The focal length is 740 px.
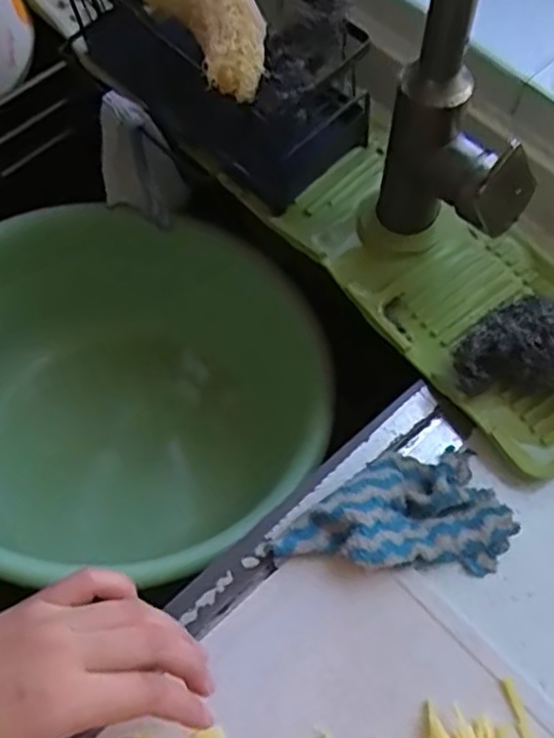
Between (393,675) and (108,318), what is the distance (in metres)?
0.425

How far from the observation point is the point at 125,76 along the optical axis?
24.18 inches

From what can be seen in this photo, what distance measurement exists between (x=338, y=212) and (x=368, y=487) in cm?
21.6

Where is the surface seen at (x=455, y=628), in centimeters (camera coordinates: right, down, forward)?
(10.2, 14.8, 41.3)

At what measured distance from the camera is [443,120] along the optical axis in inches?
17.07

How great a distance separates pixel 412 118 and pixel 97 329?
1.210 feet

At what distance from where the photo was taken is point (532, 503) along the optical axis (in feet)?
1.476

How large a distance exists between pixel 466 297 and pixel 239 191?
18.7 cm

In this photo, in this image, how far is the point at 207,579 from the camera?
42.9 cm

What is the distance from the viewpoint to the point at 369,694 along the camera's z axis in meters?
0.394

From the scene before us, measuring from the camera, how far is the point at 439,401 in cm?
48.0

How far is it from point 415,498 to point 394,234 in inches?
7.56

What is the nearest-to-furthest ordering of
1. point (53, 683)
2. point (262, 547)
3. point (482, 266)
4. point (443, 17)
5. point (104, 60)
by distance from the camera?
point (53, 683), point (443, 17), point (262, 547), point (482, 266), point (104, 60)

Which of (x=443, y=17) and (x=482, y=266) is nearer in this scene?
(x=443, y=17)

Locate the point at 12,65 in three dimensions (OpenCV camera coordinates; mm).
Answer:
(-212, -242, 621)

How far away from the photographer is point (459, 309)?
0.500m

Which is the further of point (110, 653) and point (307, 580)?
point (307, 580)

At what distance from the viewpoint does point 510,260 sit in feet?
1.665

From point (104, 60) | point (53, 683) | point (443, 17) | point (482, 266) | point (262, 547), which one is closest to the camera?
point (53, 683)

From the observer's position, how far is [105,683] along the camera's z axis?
31.7 cm

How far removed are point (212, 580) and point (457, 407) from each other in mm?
189

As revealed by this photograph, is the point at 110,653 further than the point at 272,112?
No

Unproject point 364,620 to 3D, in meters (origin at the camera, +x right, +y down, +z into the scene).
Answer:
(0.050, 0.144, 0.414)
